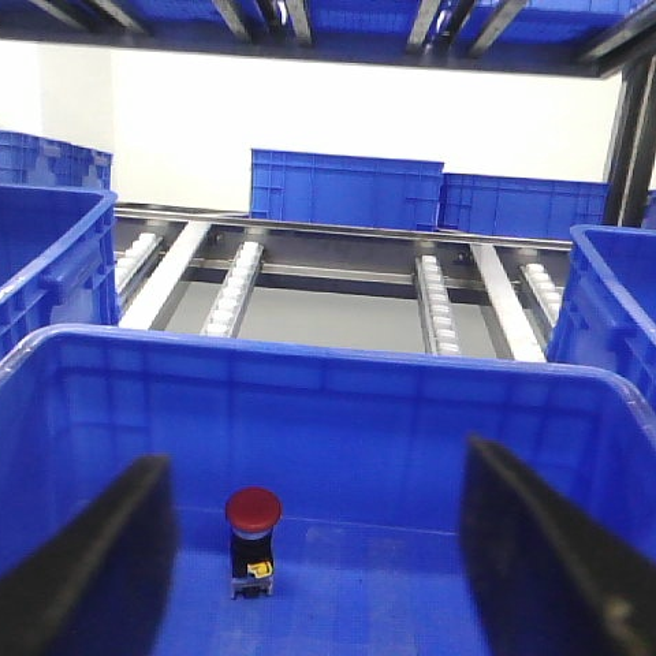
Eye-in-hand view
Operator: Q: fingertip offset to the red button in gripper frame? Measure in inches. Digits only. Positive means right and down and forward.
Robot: -1.4, +8.3, +11.0
